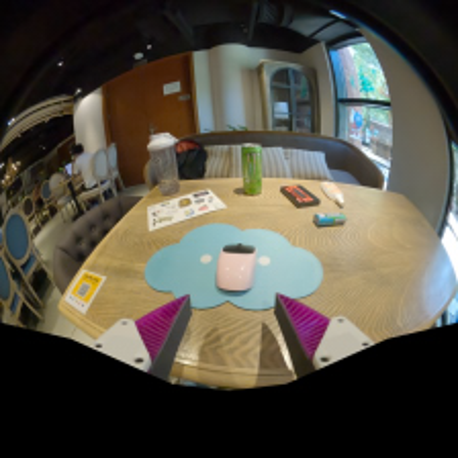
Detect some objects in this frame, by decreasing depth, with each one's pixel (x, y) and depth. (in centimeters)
black backpack: [191, 158], 135.1 cm
striped cushion: [217, 164], 131.9 cm
striped cushion: [275, 164], 118.9 cm
striped cushion: [303, 164], 116.9 cm
white sticker sheet: [197, 203], 51.2 cm
clear plastic bottle: [162, 146], 48.1 cm
black and red box: [297, 195], 48.0 cm
green drink can: [250, 154], 46.0 cm
blue cylindrical tube: [324, 219], 36.8 cm
blue cloud-shaped mat: [187, 266], 30.9 cm
pink computer mouse: [236, 264], 26.3 cm

